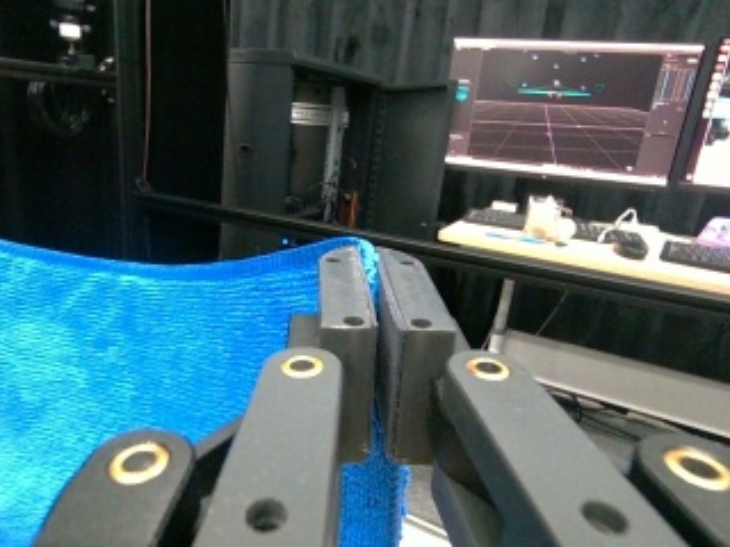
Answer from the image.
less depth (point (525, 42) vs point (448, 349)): point (448, 349)
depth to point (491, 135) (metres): 1.43
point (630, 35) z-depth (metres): 1.62
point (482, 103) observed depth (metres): 1.42
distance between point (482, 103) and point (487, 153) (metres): 0.14
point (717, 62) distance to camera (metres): 1.23
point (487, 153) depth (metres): 1.44
